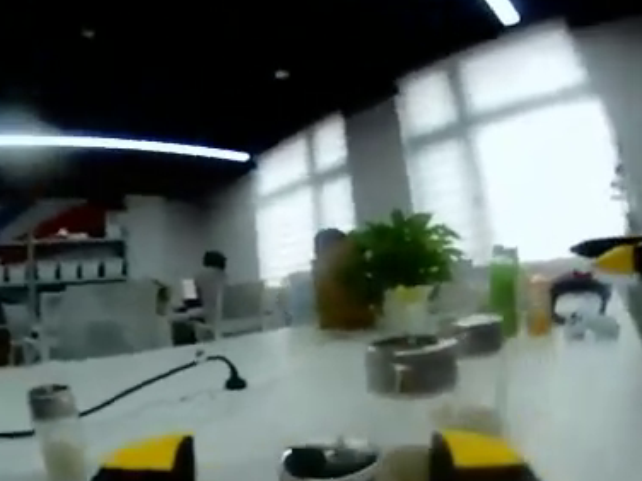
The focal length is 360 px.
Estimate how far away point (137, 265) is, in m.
4.739
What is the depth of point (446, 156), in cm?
260.3
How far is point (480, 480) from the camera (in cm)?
8.0
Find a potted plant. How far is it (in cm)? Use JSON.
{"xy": [405, 254], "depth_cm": 100.0}
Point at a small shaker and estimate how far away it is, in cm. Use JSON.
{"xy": [57, 425], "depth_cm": 22.0}
